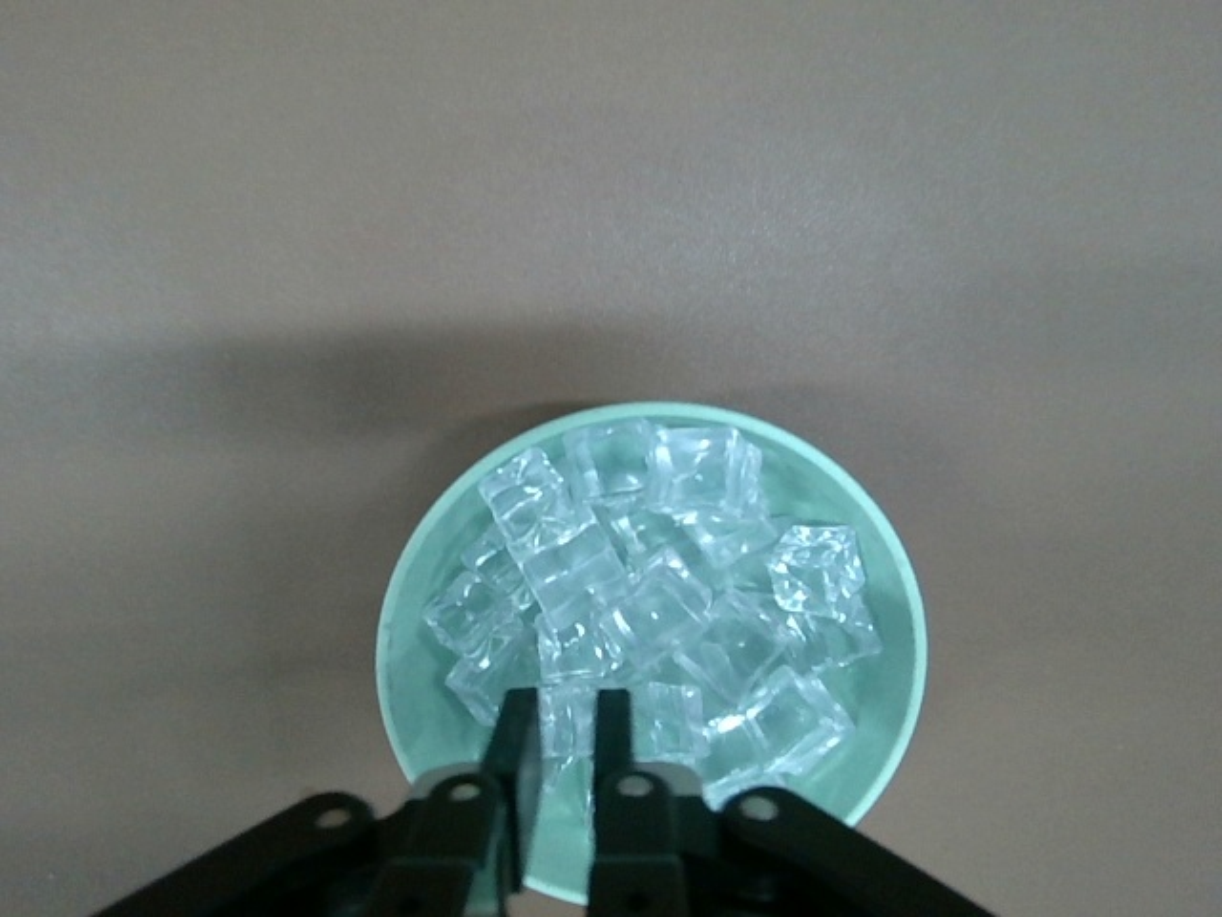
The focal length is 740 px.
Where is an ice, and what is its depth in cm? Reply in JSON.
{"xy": [816, 572], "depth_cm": 19.1}
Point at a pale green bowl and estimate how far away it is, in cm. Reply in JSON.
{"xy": [430, 730], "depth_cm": 18.8}
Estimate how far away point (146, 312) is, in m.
0.211
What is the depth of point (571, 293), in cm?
21.3
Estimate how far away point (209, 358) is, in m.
0.214
